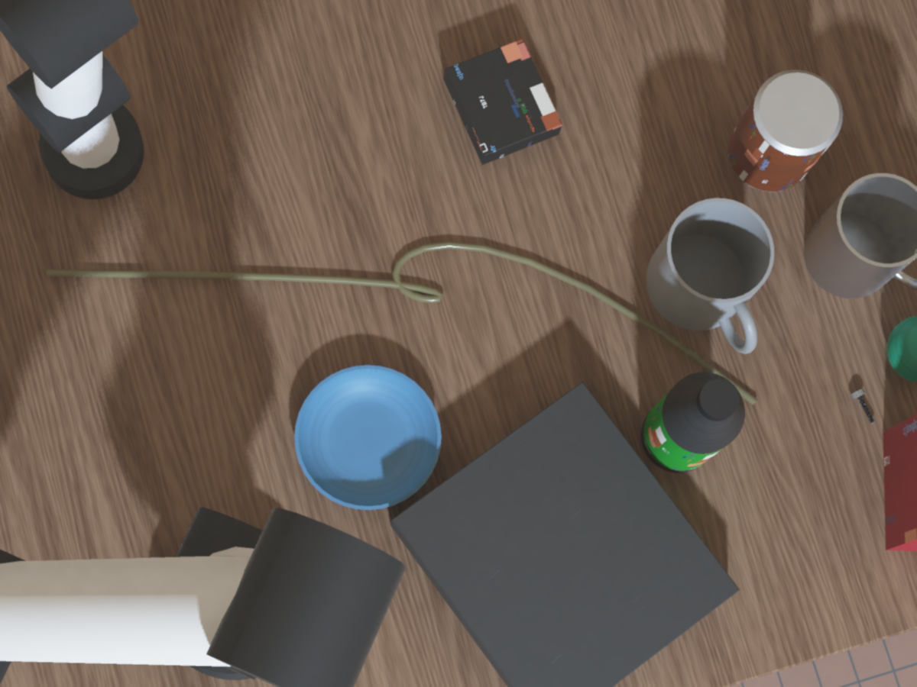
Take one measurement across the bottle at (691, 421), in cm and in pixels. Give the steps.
True span: about 5.9 cm
Endpoints: (665, 395), (720, 450)
Span in the image = sqrt((720 - 665)^2 + (450 - 395)^2) = 78 px
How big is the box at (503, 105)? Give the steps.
True span: about 8.9 cm
Endpoints: (481, 55), (523, 148)
Span in the image = sqrt((523 - 481)^2 + (148 - 55)^2) = 102 px
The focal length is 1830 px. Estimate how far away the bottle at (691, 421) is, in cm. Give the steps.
Depth = focal length * true span / span in the image = 1830 * 5.9 / 78 = 138.4 cm
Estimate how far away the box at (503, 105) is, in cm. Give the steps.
Depth = focal length * true span / span in the image = 1830 * 8.9 / 102 = 159.7 cm
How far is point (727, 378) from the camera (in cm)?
154.9
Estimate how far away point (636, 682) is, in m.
1.496
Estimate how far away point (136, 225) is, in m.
1.551
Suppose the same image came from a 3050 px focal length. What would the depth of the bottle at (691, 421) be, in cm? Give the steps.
Depth = focal length * true span / span in the image = 3050 * 5.9 / 78 = 230.7 cm
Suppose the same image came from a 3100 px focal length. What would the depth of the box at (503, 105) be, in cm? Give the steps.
Depth = focal length * true span / span in the image = 3100 * 8.9 / 102 = 270.5 cm
